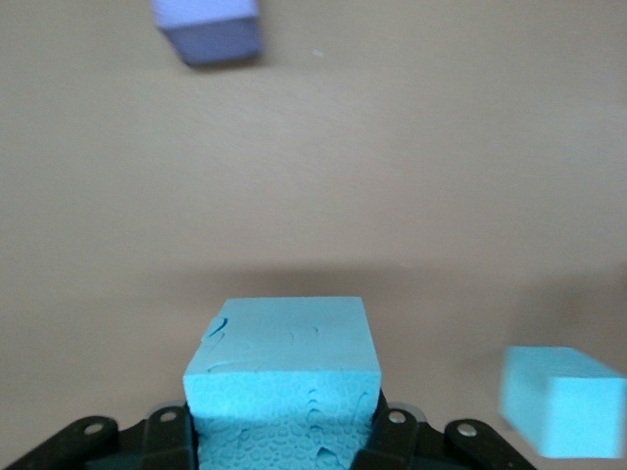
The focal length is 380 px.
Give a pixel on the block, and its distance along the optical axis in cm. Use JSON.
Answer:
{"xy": [285, 367], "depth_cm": 11.8}

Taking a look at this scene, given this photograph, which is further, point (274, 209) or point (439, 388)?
point (439, 388)

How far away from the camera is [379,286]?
313 mm

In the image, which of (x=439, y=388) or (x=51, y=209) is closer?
(x=51, y=209)

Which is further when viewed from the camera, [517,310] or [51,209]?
[517,310]

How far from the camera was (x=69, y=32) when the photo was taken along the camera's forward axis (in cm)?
27.3

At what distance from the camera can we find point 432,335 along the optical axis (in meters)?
0.321

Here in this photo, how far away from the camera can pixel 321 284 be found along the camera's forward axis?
1.013 ft

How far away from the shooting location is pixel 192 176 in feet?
0.956

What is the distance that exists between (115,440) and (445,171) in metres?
0.278

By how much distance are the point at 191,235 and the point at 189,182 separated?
4.1cm

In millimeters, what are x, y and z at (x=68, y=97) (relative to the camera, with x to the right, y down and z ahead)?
(-184, -105, 278)

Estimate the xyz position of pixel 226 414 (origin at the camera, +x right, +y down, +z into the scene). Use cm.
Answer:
(-2.8, 5.4, 11.7)

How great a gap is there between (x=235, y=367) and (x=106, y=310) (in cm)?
23.0

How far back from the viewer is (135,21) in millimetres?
275

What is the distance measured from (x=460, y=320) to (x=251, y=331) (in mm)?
234

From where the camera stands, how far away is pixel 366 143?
0.298m

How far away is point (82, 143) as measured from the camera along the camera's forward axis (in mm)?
283
